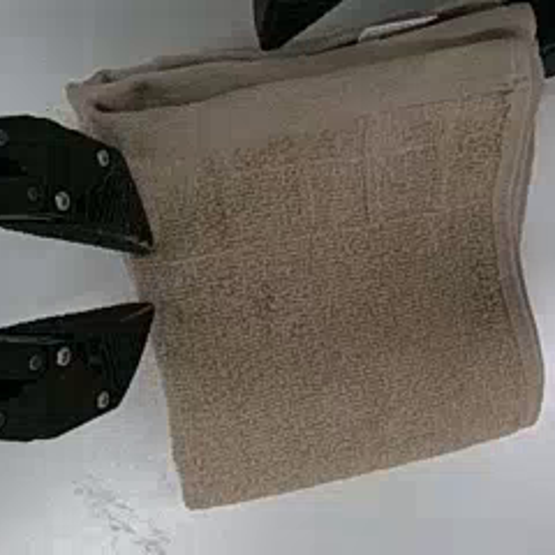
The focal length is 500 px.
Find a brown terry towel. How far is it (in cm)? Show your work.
Position in the image: (329, 156)
Edge pixels: (299, 47), (383, 468)
Size in pixels = √((383 - 299)² + (468 - 47)²) = 429 px
True size ≈ 18.7 cm
Depth = focal length × true size / size in pixels = 500 × 18.7 / 429 = 21.8 cm
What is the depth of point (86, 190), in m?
0.155
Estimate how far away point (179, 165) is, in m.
0.200
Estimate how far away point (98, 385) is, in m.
0.158
